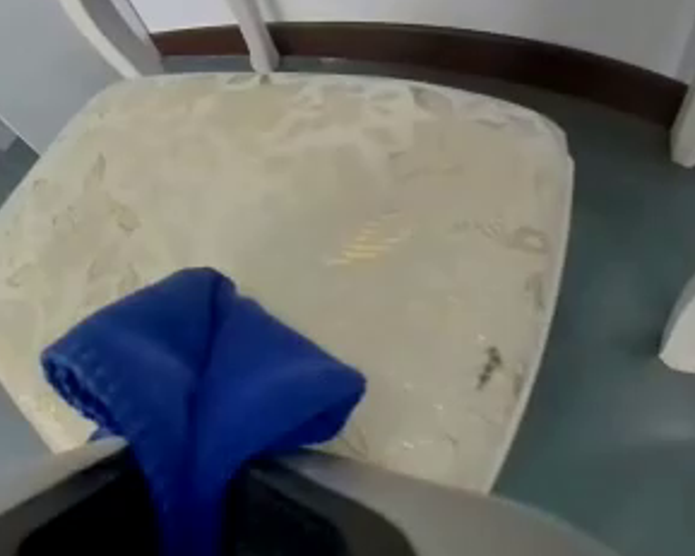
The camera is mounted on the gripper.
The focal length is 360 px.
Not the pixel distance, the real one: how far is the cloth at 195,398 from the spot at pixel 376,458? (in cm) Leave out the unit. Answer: 5.7
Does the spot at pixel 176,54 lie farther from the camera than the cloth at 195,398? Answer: Yes
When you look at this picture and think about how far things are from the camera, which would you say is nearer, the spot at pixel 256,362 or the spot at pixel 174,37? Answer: spot at pixel 256,362
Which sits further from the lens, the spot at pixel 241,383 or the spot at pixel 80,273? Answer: spot at pixel 80,273
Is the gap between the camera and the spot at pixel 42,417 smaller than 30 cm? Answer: Yes
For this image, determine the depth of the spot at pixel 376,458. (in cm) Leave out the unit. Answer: 11.0
